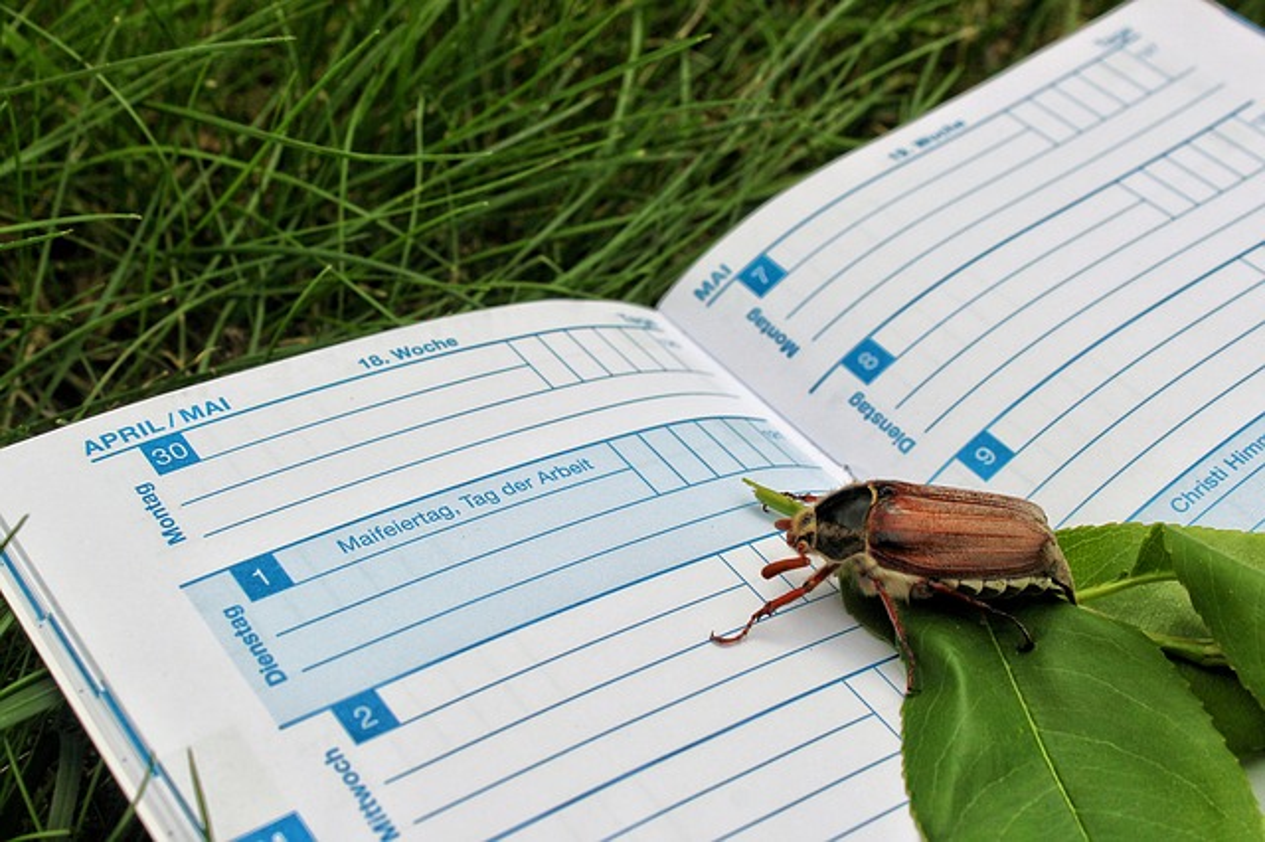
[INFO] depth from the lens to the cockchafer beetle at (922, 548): 0.210 metres
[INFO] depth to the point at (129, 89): 0.267 metres
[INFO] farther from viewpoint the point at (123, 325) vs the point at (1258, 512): the point at (123, 325)
